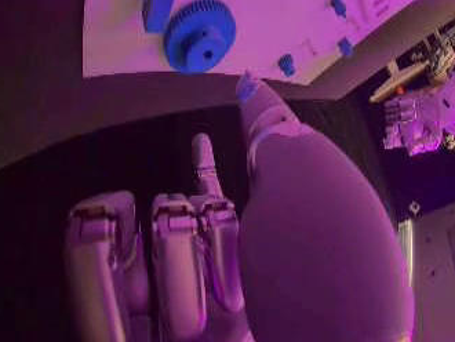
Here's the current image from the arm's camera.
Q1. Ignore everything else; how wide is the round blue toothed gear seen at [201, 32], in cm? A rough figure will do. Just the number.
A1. 6

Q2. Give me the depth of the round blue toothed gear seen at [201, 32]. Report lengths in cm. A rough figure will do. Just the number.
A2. 11

